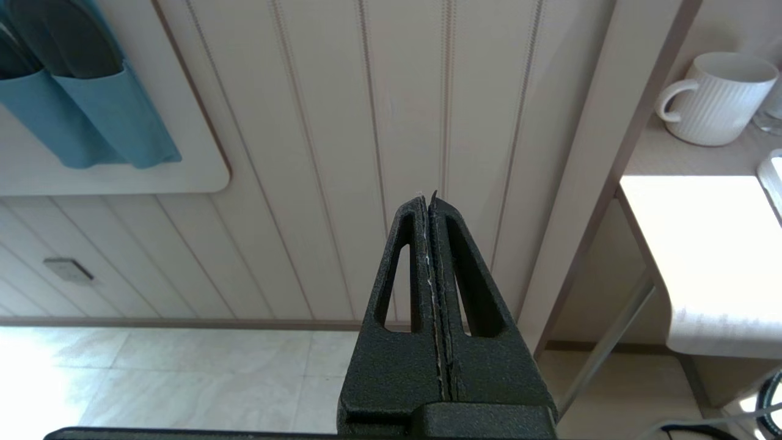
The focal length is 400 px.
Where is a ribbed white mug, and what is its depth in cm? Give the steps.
Position in the image: (731, 78)
Edge pixels: (687, 75), (750, 118)
Size in pixels = sqrt((750 - 687)^2 + (118 - 75)^2) = 76 px
True size ≈ 9.0 cm
Distance = focal length * true size / size in pixels = 400 * 9.0 / 76 = 47.4 cm
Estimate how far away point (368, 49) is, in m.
0.556
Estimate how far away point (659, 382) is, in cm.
102.8
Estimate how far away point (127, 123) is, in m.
0.595
